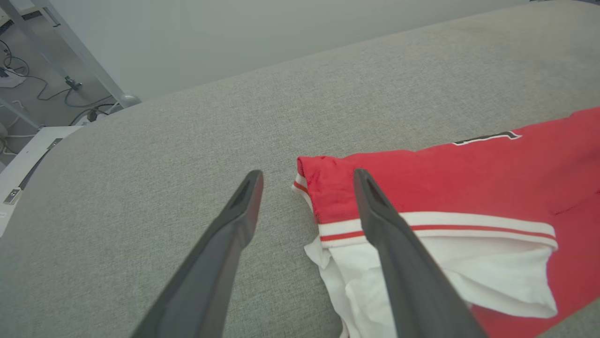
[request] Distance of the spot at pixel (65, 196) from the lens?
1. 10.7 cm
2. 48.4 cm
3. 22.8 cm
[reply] 3
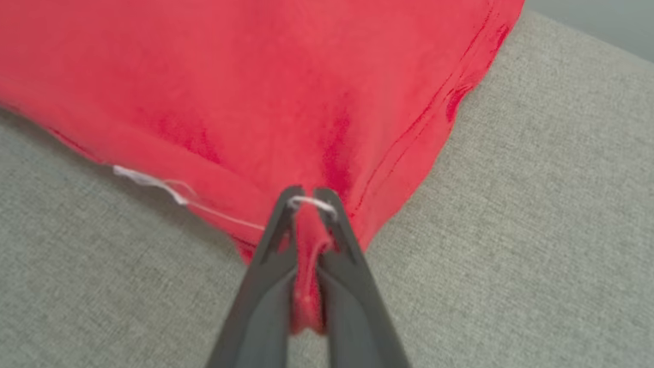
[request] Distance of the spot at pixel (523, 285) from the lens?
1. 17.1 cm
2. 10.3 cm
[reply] 1
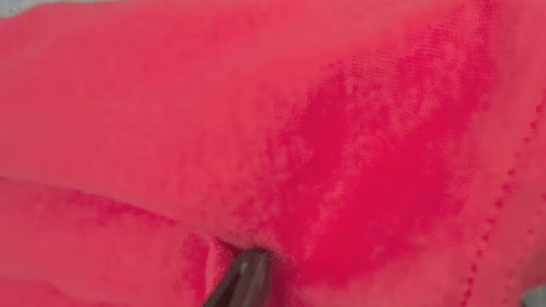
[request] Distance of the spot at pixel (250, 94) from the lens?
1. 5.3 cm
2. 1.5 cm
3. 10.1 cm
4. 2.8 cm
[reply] 3
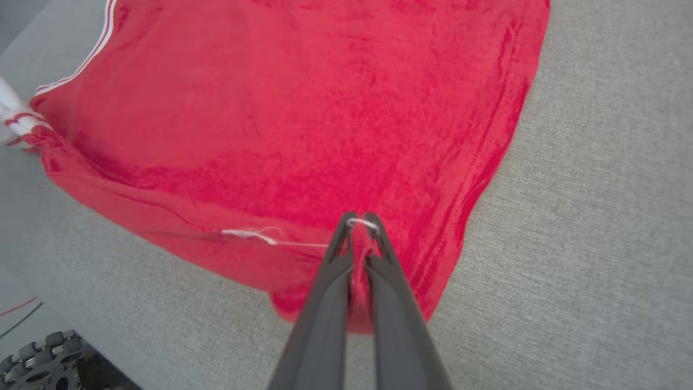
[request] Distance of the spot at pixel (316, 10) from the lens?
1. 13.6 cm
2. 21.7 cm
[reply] 2
